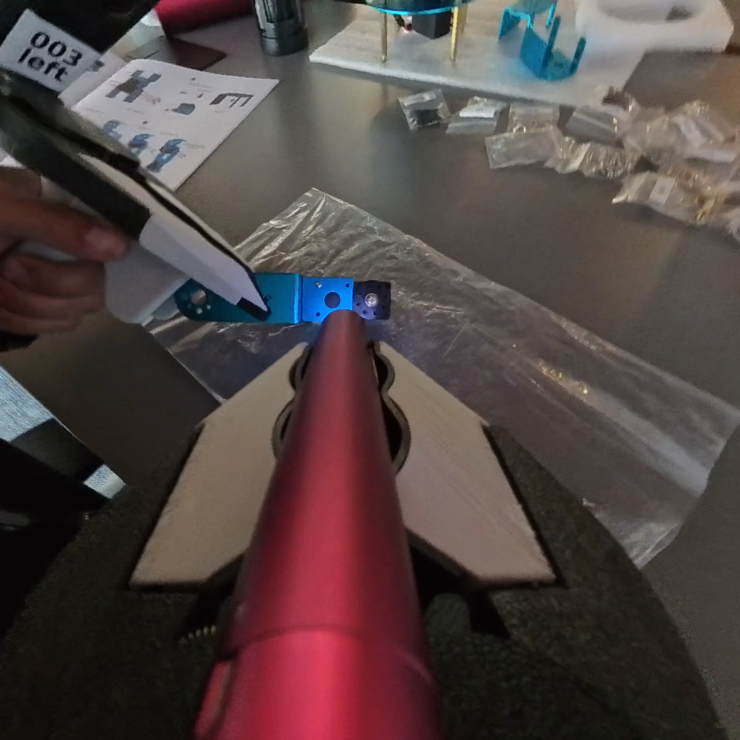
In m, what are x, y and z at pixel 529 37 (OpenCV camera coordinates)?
(0.143, -0.300, 0.390)

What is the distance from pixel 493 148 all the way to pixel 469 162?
0.079 ft

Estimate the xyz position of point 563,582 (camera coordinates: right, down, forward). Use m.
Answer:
(0.030, 0.033, 0.063)

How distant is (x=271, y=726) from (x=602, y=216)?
335 mm

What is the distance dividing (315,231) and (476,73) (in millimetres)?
247

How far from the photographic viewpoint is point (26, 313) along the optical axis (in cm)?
20.4

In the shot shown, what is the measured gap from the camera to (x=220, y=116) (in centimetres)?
41.0

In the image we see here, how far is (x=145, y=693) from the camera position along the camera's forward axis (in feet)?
0.14

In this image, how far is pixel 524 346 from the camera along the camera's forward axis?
24.0cm

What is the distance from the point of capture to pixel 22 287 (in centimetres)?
19.8

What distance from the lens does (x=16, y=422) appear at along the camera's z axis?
1.11 metres

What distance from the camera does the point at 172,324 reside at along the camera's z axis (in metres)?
0.27

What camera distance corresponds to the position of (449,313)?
257 millimetres

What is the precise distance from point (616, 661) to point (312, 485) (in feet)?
0.15

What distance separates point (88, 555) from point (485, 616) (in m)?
0.06

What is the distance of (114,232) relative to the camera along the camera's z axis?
17.9 cm

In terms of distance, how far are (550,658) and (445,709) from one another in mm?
17

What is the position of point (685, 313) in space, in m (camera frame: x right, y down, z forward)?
(0.180, -0.031, 0.245)
